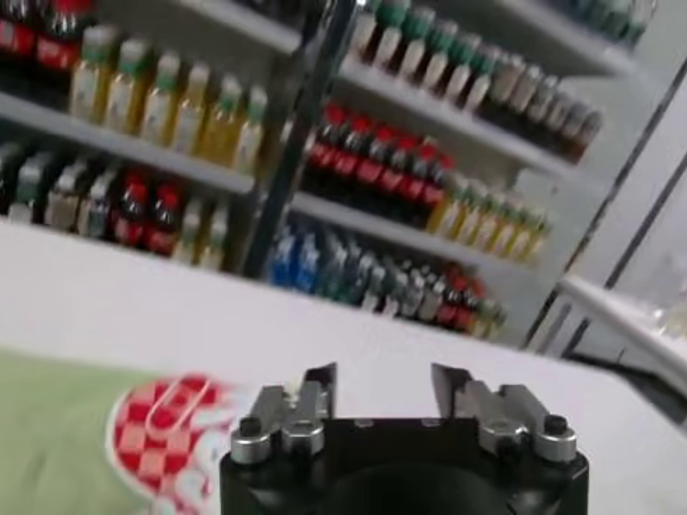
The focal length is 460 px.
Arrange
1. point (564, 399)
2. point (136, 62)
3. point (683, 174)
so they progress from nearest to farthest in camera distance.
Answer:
point (564, 399) → point (136, 62) → point (683, 174)

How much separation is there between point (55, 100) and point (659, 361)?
4.911 ft

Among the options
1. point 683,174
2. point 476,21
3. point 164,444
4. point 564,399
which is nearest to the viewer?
point 164,444

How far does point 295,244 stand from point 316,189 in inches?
8.29

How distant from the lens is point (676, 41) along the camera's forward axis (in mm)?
1321

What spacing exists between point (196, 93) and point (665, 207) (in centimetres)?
244.0

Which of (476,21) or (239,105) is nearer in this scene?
(239,105)

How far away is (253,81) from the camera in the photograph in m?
1.359

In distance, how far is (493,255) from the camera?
1.482m

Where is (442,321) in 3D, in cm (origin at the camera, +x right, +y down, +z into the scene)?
(33.2, 21.2, 151.8)

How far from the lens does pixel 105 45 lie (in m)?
1.026

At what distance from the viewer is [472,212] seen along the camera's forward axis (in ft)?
4.593

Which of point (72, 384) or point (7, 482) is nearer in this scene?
point (7, 482)

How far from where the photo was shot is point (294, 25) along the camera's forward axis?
1.116 m

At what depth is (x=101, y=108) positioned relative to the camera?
106.3 centimetres

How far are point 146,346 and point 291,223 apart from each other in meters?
1.127

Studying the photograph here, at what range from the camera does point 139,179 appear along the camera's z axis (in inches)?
47.06

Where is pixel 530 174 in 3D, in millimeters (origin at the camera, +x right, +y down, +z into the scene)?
(714, -316, 1716)

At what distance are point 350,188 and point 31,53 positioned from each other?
30.62 inches

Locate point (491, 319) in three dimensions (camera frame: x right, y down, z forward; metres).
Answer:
(0.512, 0.215, 1.562)

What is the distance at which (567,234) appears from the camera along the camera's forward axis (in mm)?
1484

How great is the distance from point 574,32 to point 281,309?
4.179 feet
